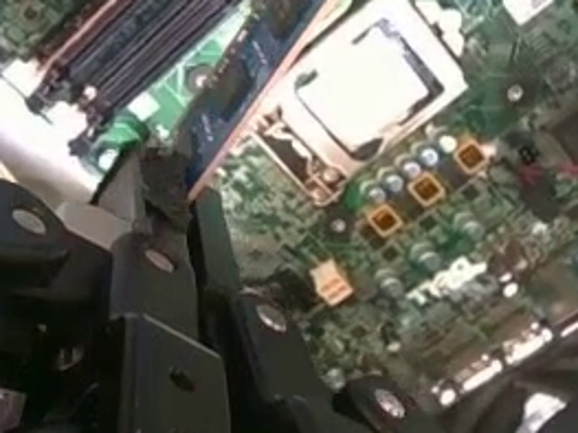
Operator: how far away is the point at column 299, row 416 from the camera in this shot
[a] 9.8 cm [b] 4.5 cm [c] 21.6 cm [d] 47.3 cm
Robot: a
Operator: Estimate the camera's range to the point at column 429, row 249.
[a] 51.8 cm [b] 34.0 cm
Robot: b
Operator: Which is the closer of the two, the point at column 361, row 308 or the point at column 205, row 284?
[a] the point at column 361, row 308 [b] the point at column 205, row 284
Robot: b
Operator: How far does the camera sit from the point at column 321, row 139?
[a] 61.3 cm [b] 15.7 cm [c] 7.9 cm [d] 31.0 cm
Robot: d
